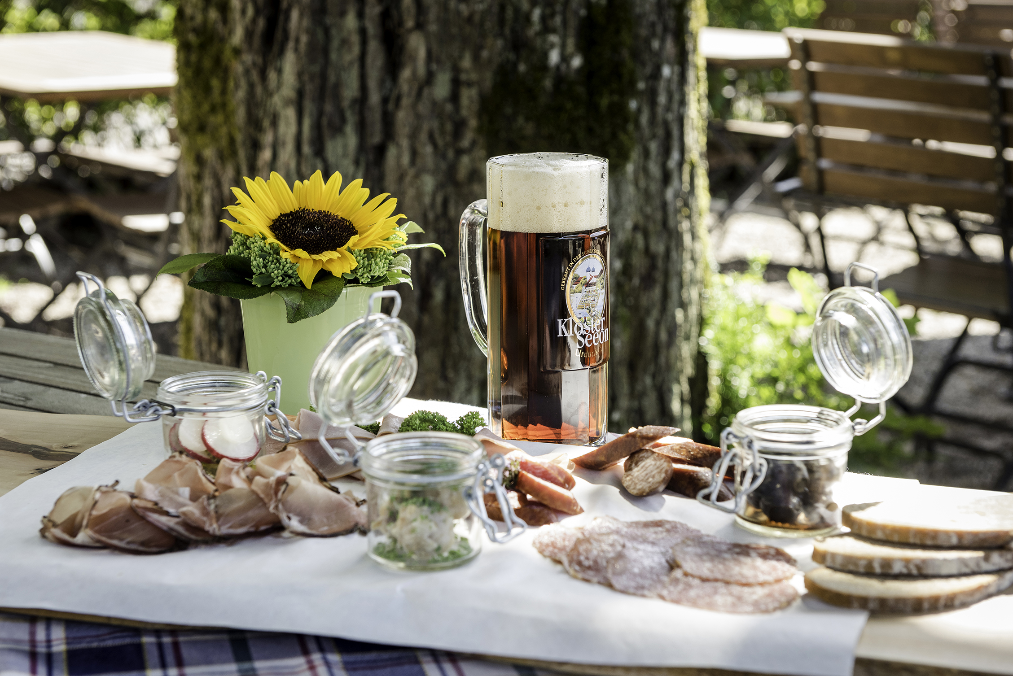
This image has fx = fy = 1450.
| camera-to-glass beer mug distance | 931 millimetres |
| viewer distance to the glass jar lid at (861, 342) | 872 millimetres |
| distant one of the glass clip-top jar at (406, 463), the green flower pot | The green flower pot |
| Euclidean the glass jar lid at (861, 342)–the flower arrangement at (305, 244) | 374 millimetres |
